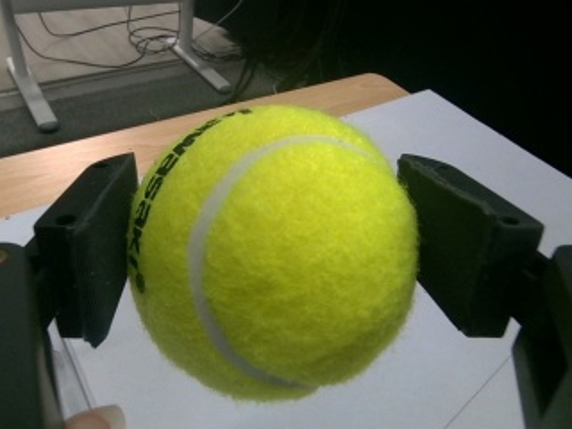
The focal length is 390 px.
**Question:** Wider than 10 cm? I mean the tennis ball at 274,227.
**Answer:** no

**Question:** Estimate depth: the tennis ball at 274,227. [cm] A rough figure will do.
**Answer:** 6 cm

